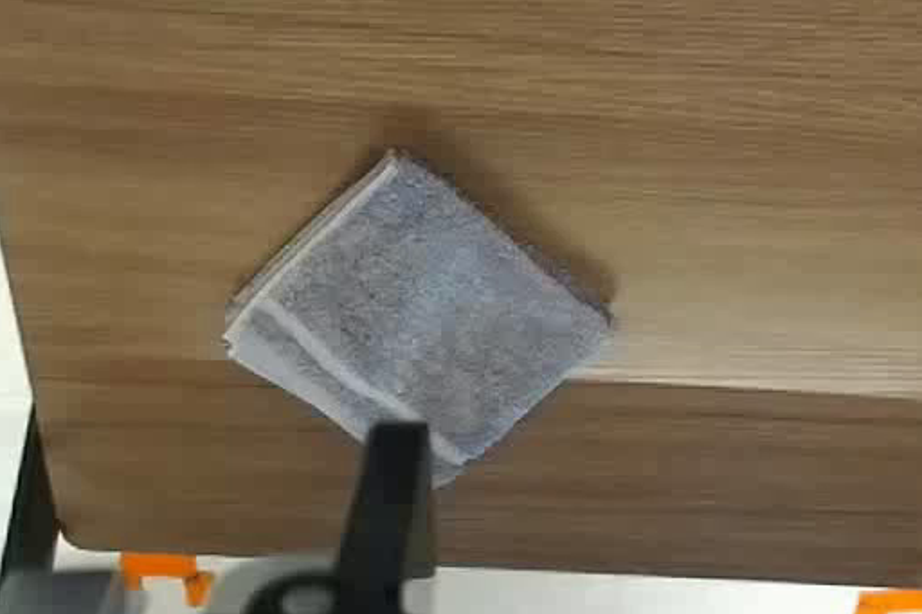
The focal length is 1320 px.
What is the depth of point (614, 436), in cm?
81.1
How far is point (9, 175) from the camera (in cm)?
73.1
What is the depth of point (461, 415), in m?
0.762
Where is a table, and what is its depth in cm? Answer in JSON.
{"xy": [771, 117], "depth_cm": 69.3}
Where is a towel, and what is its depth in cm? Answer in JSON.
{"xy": [436, 299], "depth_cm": 72.5}
